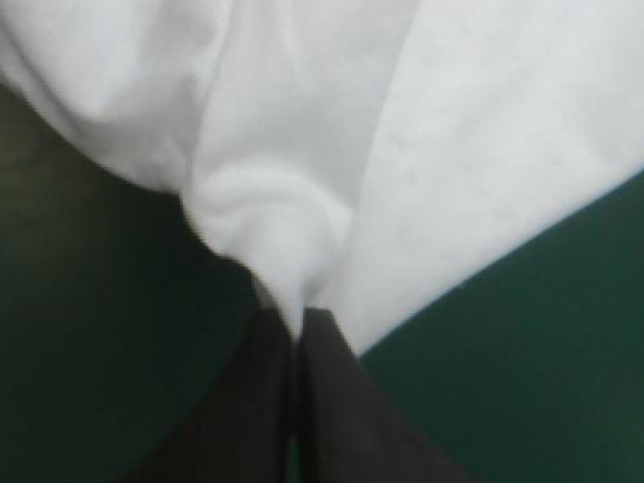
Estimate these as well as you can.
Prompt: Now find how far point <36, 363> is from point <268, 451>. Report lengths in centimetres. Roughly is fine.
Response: 13

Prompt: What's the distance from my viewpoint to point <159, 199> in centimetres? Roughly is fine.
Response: 17

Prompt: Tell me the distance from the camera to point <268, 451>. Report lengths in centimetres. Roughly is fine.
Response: 7

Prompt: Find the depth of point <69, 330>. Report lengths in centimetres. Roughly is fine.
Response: 18

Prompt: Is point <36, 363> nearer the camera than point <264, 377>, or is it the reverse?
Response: point <264, 377>

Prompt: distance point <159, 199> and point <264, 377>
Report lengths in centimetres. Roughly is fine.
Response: 9

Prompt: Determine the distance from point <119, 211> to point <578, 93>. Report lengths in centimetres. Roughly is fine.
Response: 13

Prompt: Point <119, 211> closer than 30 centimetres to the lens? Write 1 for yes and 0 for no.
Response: 1

